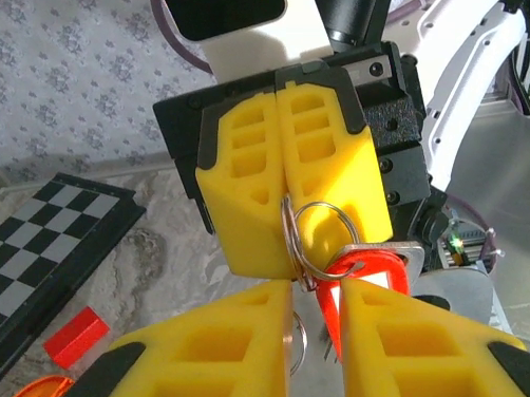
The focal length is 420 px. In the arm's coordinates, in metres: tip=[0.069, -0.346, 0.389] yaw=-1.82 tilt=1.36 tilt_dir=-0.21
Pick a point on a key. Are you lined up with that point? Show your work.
Key: at (387, 254)
Where the gripper would land if lowered vertically: below the picture
Gap right in the picture ≈ 0.018 m
Gap up in the picture ≈ 0.014 m
Picture right, in the arm's axes = (cos(yaw), sin(yaw)) = (cos(-1.82), sin(-1.82)) = (-0.247, -0.969)
Picture up, in the arm's axes = (-sin(yaw), cos(yaw)) = (0.969, -0.247)
Move = gap right × picture right + gap up × picture up = 0.018 × (-0.247, -0.969) + 0.014 × (0.969, -0.247) = (0.009, -0.021) m
New position = tip + move = (0.069, -0.346) + (0.009, -0.021) = (0.078, -0.367) m
Length of the move = √(0.009² + (-0.021)²) = 0.023 m
Lined up (within 0.02 m)? 0.023 ≥ 0.02, so no
